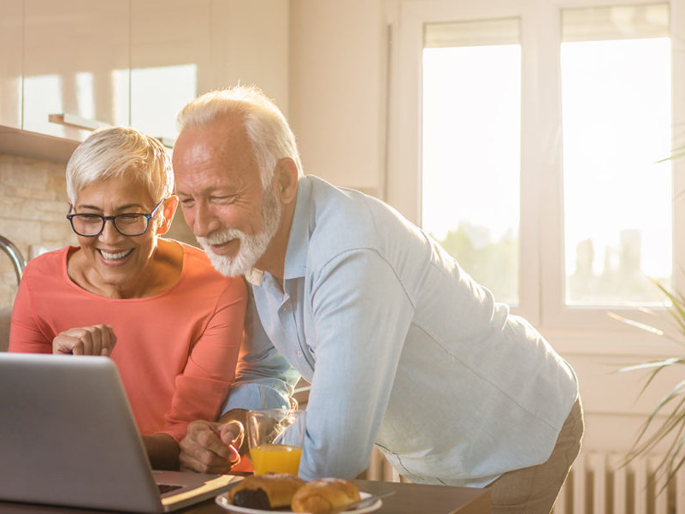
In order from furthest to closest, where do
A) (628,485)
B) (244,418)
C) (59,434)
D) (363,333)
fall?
1. (628,485)
2. (244,418)
3. (363,333)
4. (59,434)

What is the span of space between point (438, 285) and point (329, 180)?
2242mm

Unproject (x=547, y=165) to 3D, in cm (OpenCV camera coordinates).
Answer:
(72, -32, 353)

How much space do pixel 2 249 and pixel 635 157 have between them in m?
2.22

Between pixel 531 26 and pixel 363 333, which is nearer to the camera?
pixel 363 333

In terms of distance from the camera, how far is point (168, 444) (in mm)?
1394

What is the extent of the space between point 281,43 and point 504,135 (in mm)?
873

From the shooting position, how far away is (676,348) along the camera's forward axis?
3.35 metres

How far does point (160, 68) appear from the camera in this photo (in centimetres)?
266

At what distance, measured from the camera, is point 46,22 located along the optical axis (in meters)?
2.15

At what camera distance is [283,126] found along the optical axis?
1.48 metres

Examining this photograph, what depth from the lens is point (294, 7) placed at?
3.74 m

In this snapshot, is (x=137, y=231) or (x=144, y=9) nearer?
(x=137, y=231)

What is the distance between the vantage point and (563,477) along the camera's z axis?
5.67 feet

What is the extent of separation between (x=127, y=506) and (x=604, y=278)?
9.08 feet

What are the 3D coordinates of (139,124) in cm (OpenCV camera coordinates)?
(-52, -34, 254)

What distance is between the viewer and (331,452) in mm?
1204

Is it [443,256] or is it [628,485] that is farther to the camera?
[628,485]

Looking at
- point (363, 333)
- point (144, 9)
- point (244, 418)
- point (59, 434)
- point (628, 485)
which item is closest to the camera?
point (59, 434)

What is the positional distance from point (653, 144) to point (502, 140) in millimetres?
519

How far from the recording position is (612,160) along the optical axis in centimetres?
354

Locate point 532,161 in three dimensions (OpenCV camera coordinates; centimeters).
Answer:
(67, -34, 355)

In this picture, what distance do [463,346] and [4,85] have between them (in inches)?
43.7
